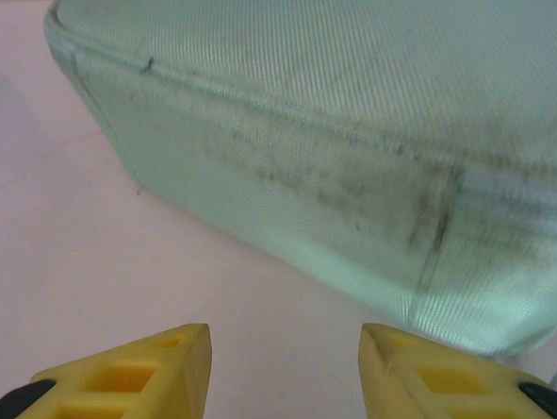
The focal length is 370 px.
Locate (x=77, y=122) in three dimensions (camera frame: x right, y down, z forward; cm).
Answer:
(-14.8, -6.4, 27.1)

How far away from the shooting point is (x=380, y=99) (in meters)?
0.10

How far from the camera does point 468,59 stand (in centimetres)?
10.3

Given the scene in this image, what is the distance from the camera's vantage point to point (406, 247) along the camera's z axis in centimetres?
10.8

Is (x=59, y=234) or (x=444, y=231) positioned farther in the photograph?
(x=59, y=234)

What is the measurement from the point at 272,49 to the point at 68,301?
0.488 ft

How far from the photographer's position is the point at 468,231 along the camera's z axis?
0.09 metres

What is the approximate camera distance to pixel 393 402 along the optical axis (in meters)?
0.07

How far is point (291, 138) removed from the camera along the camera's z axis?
0.11 m

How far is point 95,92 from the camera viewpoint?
0.16m

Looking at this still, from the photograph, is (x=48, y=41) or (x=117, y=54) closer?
(x=117, y=54)

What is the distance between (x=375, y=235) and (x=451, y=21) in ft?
0.24

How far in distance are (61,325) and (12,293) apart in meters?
0.04

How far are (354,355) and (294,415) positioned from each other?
1.25 inches

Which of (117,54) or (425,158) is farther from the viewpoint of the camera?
(117,54)

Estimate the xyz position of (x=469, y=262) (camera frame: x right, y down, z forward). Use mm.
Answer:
(51, 14, 98)

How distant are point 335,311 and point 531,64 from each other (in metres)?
0.11

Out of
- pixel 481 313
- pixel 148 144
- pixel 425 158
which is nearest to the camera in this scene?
pixel 425 158

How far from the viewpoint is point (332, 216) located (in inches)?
4.70

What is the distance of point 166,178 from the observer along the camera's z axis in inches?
7.06

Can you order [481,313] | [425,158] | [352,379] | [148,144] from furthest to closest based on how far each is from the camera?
[148,144]
[352,379]
[481,313]
[425,158]

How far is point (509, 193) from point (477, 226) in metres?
0.01

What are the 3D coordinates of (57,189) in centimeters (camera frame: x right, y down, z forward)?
(-13.7, -1.3, 22.8)
